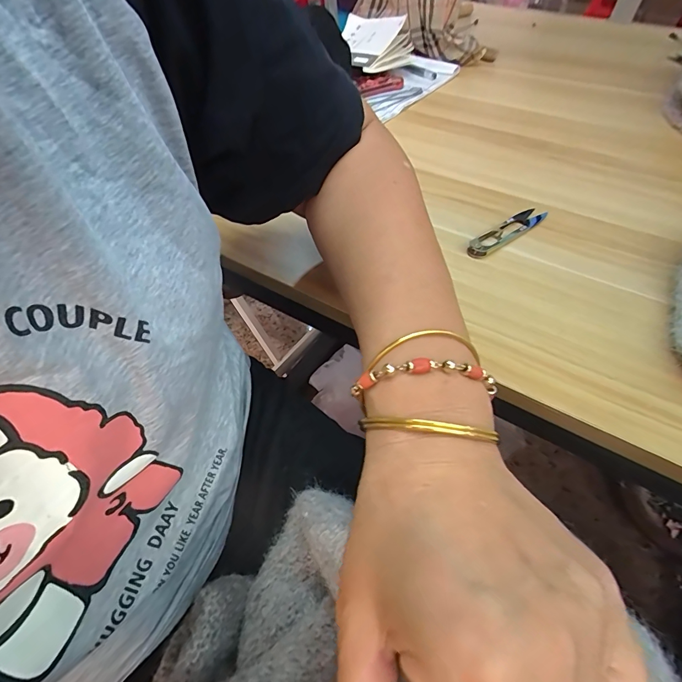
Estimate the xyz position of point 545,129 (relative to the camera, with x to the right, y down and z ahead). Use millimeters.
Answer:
(267, -277, 514)

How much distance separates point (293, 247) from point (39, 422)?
260 mm

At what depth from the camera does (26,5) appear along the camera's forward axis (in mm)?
118

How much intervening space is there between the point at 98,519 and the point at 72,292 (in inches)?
4.65

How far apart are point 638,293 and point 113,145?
0.363 m

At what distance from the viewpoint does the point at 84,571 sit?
19.0 centimetres

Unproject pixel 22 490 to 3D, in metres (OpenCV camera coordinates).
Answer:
(-0.118, 0.056, 0.146)

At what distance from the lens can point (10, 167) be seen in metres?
0.113

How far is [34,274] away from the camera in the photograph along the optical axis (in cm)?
13.1

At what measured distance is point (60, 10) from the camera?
120 mm

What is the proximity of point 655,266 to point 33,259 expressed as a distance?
419mm

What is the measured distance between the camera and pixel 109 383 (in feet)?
0.511

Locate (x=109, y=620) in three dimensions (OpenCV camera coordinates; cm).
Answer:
(-11.3, 13.6, 19.1)

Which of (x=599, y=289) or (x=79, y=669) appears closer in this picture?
(x=79, y=669)

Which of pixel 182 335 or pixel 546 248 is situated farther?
pixel 546 248

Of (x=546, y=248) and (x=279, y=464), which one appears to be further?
(x=546, y=248)

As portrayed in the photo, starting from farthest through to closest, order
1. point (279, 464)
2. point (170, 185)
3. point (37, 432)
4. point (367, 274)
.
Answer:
1. point (279, 464)
2. point (367, 274)
3. point (170, 185)
4. point (37, 432)

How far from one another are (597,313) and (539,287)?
0.045 metres

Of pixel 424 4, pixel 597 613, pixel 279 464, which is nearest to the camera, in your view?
pixel 597 613

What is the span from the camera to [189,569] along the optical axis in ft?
0.825

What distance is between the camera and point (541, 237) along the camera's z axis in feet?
1.164

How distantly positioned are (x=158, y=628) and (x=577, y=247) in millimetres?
425

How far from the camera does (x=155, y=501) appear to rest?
216 millimetres
